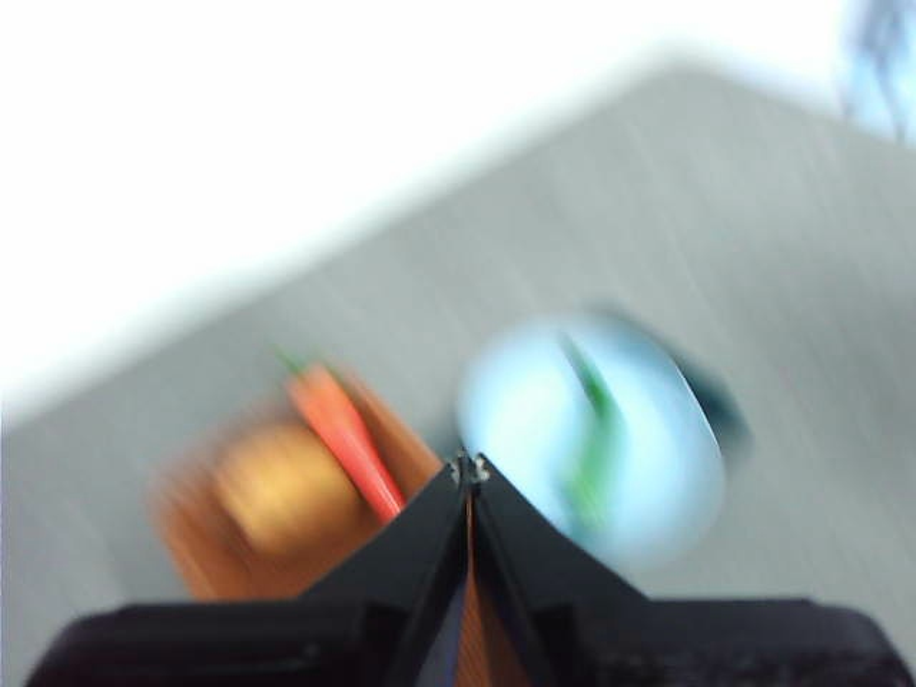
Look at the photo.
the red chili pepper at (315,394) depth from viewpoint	54.2 centimetres
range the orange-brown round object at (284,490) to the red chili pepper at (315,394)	8.2 centimetres
